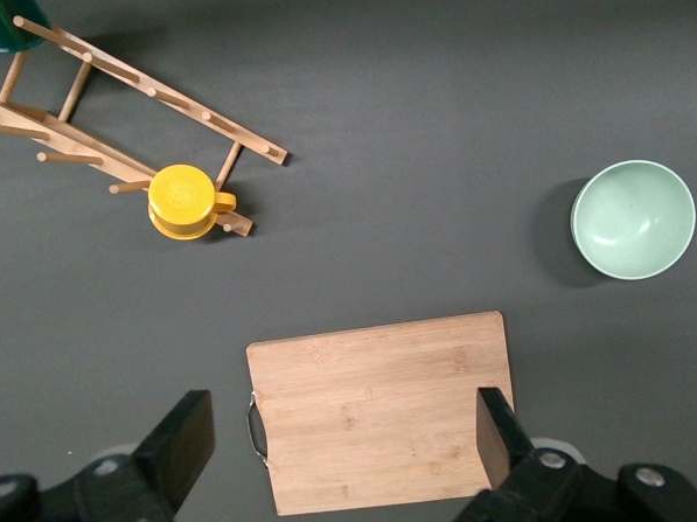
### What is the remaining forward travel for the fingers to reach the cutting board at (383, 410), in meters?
Around 0.407 m

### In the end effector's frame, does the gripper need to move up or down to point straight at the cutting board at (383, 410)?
Down

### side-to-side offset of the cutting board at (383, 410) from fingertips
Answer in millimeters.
21 mm to the right

